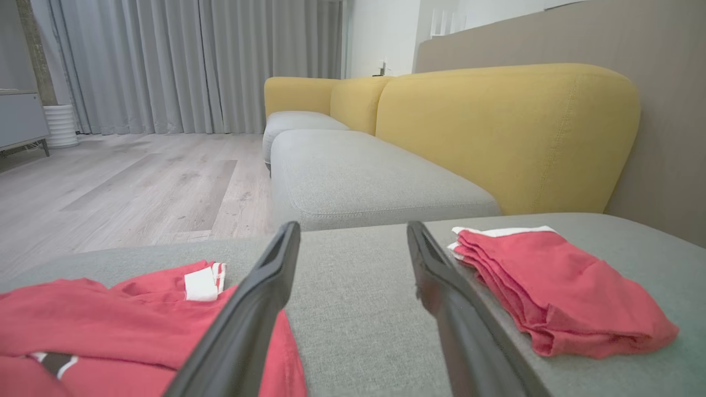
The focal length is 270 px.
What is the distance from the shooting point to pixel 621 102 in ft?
1.997

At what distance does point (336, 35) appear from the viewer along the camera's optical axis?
327.9 centimetres

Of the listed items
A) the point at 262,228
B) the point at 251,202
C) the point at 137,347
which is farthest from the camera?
the point at 251,202

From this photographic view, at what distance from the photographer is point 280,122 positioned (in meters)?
1.834

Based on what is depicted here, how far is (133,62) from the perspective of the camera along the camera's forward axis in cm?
275.4

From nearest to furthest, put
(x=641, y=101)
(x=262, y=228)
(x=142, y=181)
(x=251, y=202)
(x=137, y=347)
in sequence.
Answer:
1. (x=137, y=347)
2. (x=641, y=101)
3. (x=262, y=228)
4. (x=251, y=202)
5. (x=142, y=181)

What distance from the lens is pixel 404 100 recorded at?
128.8 centimetres

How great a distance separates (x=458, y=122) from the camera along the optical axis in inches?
36.24

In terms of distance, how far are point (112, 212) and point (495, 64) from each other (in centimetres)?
185.6

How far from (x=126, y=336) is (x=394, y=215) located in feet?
1.658

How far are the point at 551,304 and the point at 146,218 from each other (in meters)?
1.471

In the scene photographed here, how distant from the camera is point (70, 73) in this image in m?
2.616

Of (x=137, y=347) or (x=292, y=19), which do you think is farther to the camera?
(x=292, y=19)

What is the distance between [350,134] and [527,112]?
2.666ft

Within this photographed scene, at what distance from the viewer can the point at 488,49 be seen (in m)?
1.164

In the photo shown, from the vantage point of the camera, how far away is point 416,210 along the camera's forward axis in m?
0.625

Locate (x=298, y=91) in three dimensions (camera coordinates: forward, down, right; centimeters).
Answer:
(268.7, -119.8, -55.1)

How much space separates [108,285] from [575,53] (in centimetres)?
123.2

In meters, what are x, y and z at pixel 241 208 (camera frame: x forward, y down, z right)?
(1.350, -0.013, -0.564)

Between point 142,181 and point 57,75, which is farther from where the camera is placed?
point 57,75

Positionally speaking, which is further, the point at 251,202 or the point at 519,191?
the point at 251,202

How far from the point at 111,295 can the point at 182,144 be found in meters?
2.955

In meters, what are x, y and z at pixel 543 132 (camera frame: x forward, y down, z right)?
(0.645, -0.192, 0.460)
